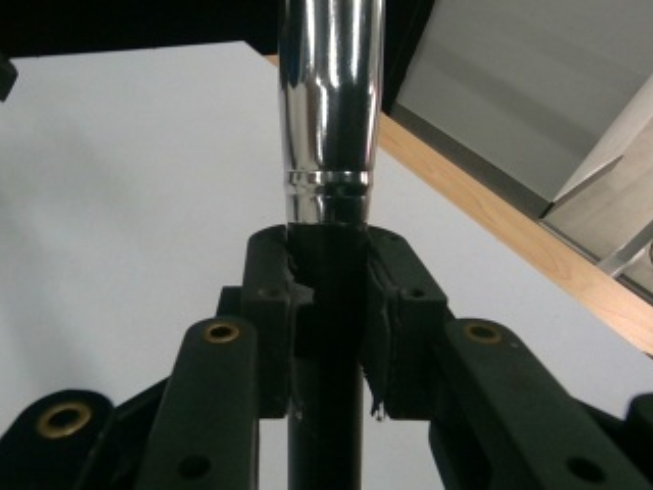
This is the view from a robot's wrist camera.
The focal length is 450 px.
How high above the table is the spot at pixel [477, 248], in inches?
0.0 inches
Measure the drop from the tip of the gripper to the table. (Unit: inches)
5.6 inches
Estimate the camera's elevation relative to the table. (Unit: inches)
8.8 inches
